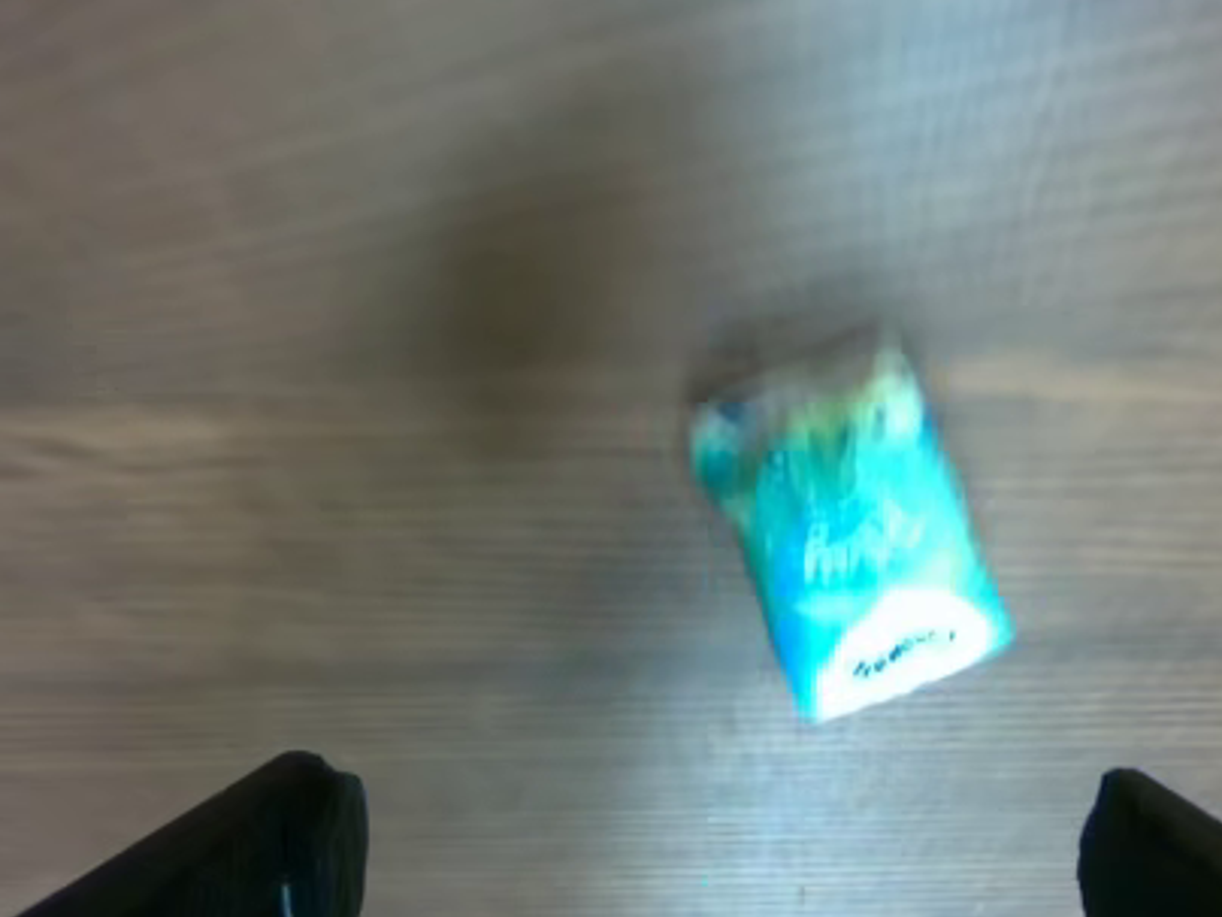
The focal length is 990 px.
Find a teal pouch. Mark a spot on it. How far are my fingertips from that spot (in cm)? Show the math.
Where the fingertips would meet: at (700, 814), depth ≈ 9.5 cm
Teal pouch: at (824, 473), depth ≈ 20.5 cm
Forward = object depth − fingertip depth = 20.5 − 9.5 = 11.0 cm
Right of the fingertips ≈ 2.5 cm
Down from the fingertips ≈ -3.2 cm
Distance = √(forward² + right² + down²) = √(11.0² + 2.5² + (-3.2)²) = 11.7 cm
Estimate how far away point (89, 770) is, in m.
0.272
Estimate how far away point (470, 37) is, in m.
0.210
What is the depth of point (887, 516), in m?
0.205
